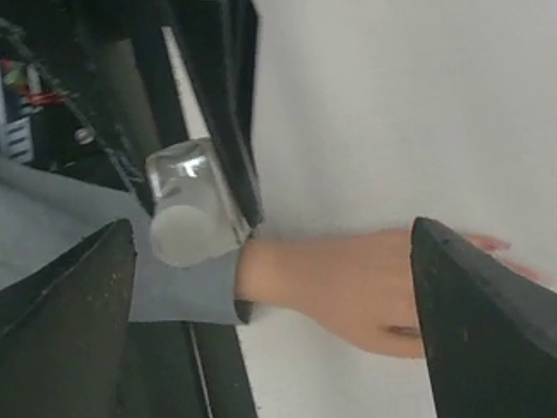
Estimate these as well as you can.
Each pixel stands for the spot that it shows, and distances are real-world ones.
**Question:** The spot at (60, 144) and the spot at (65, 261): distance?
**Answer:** 18.5 in

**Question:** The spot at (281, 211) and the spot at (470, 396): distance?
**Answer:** 16.2 in

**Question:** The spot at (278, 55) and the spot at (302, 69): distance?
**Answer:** 1.0 in

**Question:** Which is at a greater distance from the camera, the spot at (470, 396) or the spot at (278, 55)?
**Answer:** the spot at (278, 55)

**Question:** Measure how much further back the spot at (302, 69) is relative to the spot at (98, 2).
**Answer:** 13.5 in

